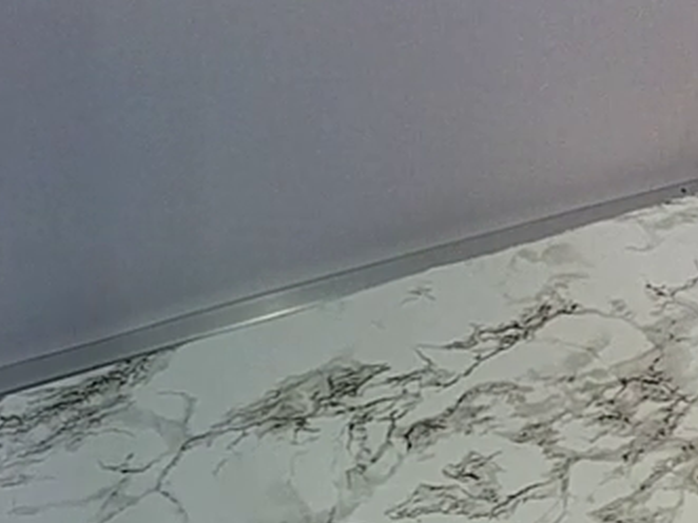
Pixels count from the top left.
1. Along the viewing direction, how far away is the point at 602,184 (mm)?
roughly 548 millimeters
2. Which one is more distant from the lens: the point at 28,509 or the point at 176,241?
the point at 176,241
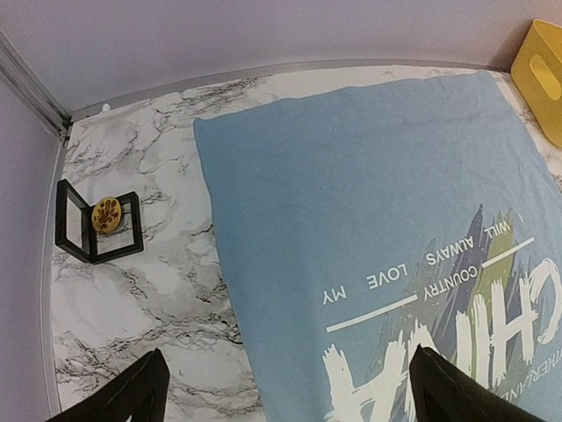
3. Along the viewing direction, how far away is the point at 476,178 (mm)?
roughly 314 millimeters
4. Which one is more distant from the lens: the point at 429,334 or the point at 240,156?
the point at 240,156
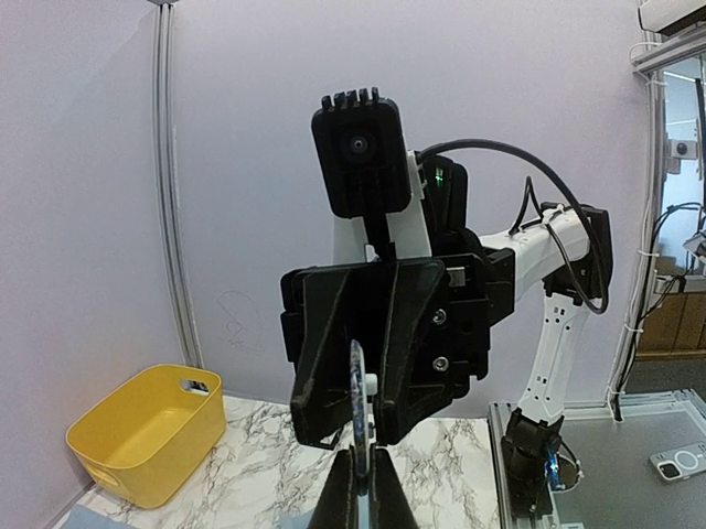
5. Along the viewing direction, how far away is the point at 506,263 (mm)?
roughly 292 millimeters
6. Which one is more distant from the lens: the point at 249,236 or the point at 446,358?
the point at 249,236
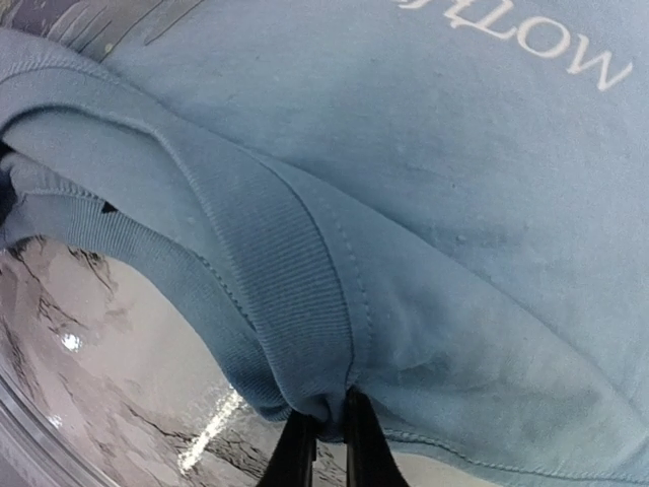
7. Along the viewing direction, how far away is the point at 412,78 (mm)?
roughly 80 millimeters
8. Which one is more distant from the lens: the point at 164,340 or the point at 277,187?
the point at 164,340
